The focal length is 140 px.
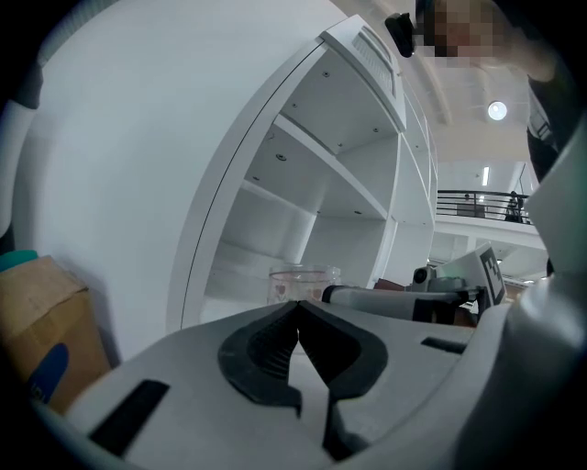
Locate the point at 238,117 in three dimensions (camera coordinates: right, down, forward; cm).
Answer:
(-5.0, -10.3, 9.6)

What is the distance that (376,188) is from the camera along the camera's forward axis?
28.2 centimetres

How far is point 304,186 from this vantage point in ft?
0.80

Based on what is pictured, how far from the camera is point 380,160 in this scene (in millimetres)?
291

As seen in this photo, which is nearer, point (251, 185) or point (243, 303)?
point (243, 303)

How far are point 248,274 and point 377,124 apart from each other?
0.52m

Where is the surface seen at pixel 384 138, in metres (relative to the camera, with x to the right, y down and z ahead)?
(0.242, -0.261, 0.289)

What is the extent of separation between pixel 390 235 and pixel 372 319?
3.057 ft

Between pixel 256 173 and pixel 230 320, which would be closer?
pixel 230 320

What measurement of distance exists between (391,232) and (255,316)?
97.3 cm

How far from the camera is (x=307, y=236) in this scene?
0.46 meters

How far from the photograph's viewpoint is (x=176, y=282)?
9.1 cm

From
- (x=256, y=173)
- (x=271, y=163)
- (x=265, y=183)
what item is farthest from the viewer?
(x=265, y=183)

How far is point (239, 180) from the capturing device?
109 mm

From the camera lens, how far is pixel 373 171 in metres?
0.30

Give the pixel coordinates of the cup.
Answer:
[303, 282]

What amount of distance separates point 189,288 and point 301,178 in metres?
0.21

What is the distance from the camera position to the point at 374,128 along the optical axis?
27.9 centimetres
